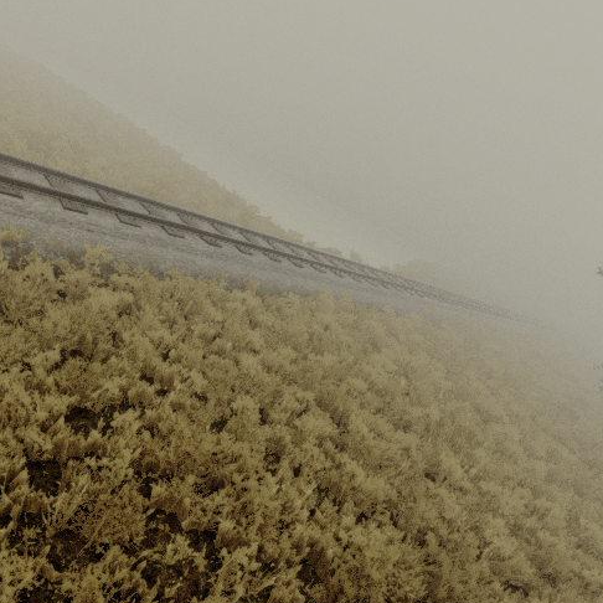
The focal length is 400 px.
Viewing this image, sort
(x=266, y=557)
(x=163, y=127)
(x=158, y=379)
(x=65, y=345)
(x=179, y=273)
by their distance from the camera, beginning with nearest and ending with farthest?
(x=266, y=557) < (x=65, y=345) < (x=158, y=379) < (x=179, y=273) < (x=163, y=127)

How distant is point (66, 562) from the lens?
3185mm

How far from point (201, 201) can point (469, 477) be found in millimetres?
13518

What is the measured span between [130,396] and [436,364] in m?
9.94

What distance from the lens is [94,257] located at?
23.6 feet

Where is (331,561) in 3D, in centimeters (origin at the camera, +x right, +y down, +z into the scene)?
(33, 292, 436)

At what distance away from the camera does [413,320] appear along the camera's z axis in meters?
16.1

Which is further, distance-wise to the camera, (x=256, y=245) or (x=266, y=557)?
(x=256, y=245)

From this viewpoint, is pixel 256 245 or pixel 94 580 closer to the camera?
pixel 94 580

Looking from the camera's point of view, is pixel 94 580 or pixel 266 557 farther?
pixel 266 557

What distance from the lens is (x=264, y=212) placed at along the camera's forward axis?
2749 cm

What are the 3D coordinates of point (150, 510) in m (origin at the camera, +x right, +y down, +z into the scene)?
(-1.51, 2.09, 3.78)

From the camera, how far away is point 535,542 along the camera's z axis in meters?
6.40

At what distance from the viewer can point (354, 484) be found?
539 cm

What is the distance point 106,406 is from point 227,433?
161 cm

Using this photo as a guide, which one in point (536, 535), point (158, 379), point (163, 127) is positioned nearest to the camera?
point (158, 379)

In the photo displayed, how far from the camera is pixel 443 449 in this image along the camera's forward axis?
7.26m

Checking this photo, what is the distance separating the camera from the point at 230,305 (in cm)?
869

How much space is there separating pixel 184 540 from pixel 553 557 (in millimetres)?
5474
